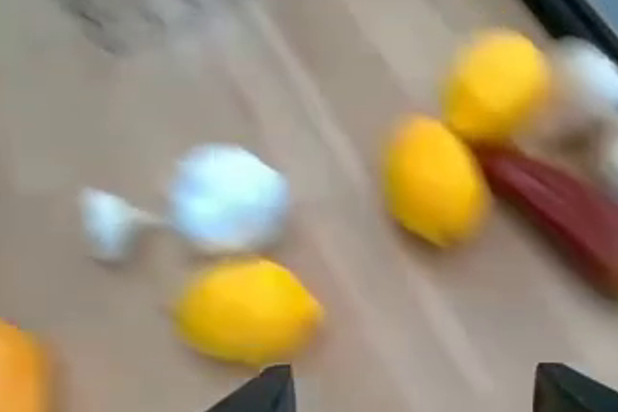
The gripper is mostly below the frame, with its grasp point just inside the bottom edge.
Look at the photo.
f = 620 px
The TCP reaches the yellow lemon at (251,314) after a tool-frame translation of 5.8 cm left, 5.6 cm down and 17.3 cm forward.
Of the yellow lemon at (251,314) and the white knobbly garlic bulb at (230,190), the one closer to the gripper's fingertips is the yellow lemon.
